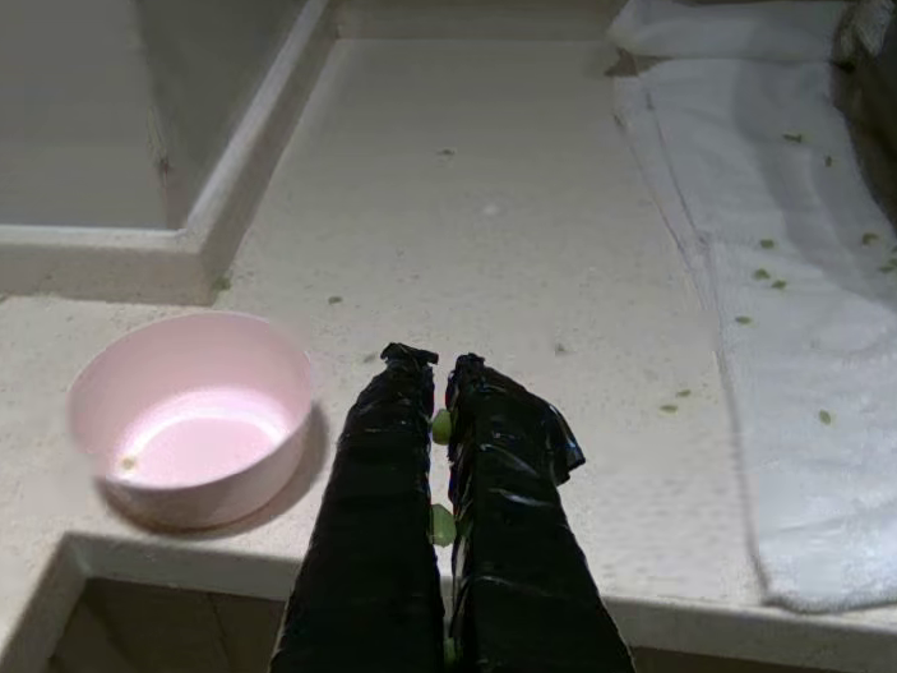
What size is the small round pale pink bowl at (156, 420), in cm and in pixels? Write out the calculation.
Physical size ~ 11.6 cm
Opposite edges: (69, 420), (306, 420)
Size in the image = 306 - 69 = 237 px
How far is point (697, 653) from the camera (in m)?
0.38
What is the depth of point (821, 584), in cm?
34.9
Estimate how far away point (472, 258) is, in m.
0.53
